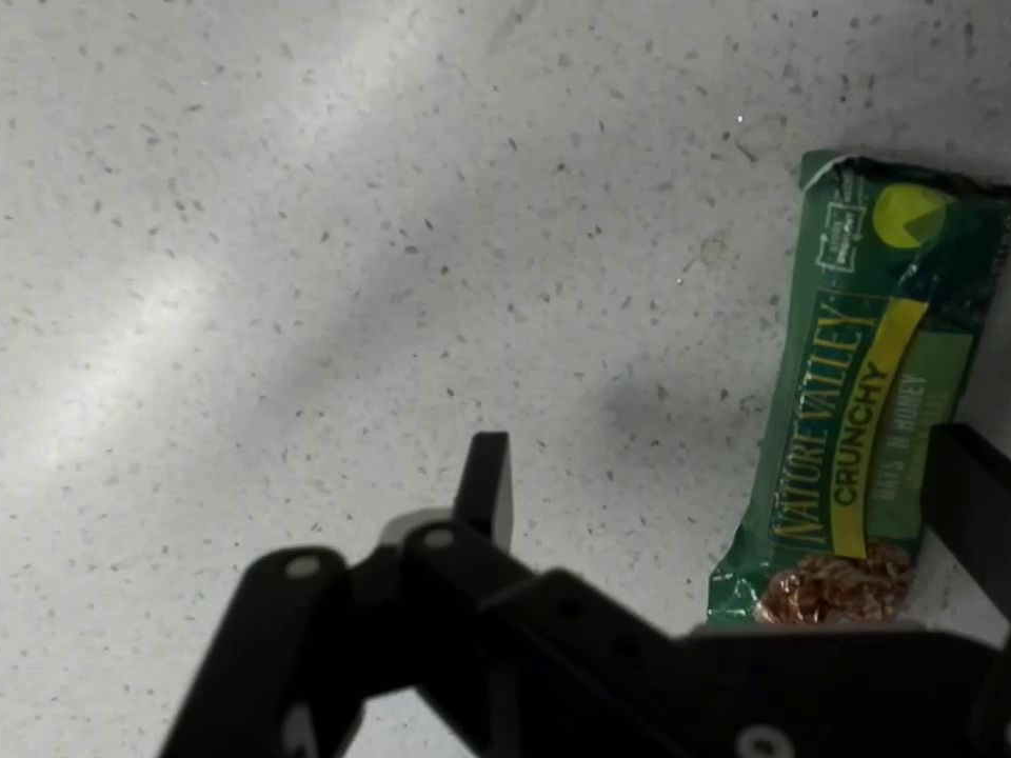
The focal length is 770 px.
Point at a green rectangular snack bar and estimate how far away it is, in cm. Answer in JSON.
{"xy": [905, 224], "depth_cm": 15.8}
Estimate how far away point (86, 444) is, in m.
0.236
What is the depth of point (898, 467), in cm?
17.6
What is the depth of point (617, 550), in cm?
22.3
